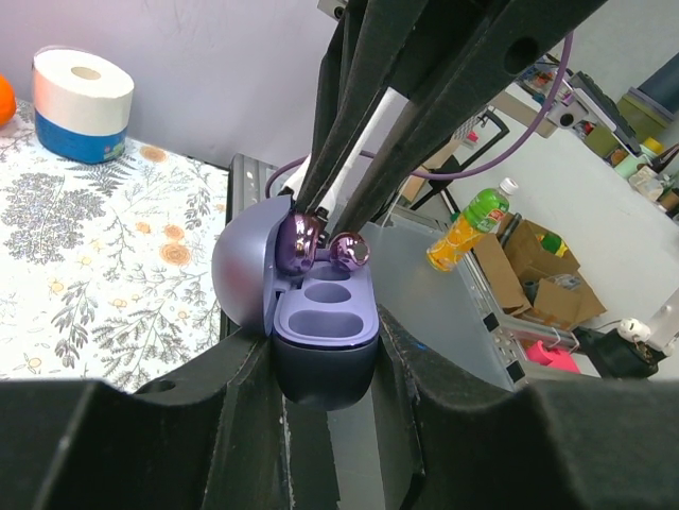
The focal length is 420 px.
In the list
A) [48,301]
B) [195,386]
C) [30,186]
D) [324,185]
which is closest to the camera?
[195,386]

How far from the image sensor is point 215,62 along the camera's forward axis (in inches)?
25.58

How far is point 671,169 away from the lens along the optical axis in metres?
2.097

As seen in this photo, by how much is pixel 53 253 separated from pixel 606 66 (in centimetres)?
298.2

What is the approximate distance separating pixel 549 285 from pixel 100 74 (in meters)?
2.004

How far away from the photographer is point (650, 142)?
6.888 ft

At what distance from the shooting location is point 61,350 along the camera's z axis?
390mm

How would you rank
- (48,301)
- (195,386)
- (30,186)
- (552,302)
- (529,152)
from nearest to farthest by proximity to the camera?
1. (195,386)
2. (48,301)
3. (30,186)
4. (552,302)
5. (529,152)

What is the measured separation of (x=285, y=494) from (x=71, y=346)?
25.2 centimetres

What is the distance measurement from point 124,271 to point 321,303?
437 mm

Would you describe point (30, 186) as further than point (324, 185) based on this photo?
Yes

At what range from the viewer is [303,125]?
0.760 m

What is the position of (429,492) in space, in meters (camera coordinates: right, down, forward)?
(0.015, 0.037, 0.065)

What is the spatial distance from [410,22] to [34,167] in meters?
0.579

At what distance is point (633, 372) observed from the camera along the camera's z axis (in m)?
0.829

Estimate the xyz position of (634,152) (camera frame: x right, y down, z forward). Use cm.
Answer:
(44.2, -15.4, 59.7)

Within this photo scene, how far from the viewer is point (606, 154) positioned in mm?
2291

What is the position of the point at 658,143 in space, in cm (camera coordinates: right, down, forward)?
(166.3, -58.3, 208.9)

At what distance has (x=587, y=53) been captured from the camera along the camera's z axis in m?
2.514

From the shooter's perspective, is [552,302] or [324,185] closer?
[324,185]

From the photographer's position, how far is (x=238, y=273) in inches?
4.30

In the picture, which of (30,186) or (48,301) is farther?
(30,186)

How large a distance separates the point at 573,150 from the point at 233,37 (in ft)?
7.547
